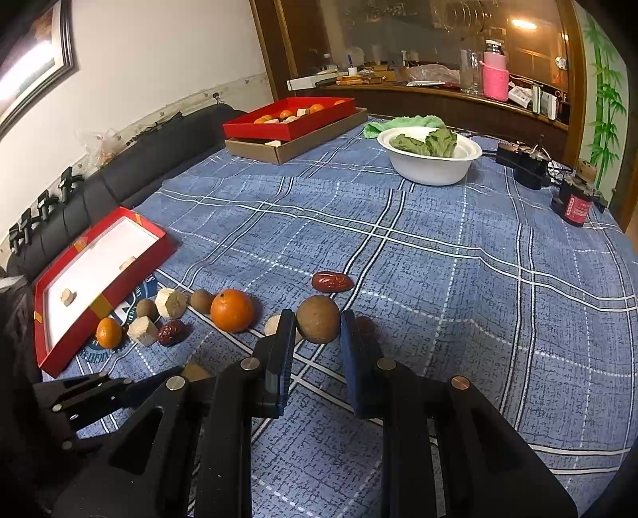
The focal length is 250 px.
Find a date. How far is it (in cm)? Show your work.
Pixel: (324, 281)
Edges: (311, 282), (353, 282)
Apparent size = 353 − 311 = 42 px
Actual size ≈ 3.4 cm
Distance = focal length × actual size / apparent size = 250 × 3.4 / 42 = 20.2 cm
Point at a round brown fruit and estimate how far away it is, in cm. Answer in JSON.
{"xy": [200, 299], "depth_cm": 19.3}
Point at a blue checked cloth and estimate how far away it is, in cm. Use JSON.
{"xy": [473, 281], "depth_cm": 17.5}
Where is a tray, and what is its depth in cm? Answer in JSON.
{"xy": [240, 128], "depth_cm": 47.8}
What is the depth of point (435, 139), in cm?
28.4
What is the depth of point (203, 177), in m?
0.45
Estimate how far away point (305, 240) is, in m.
0.25
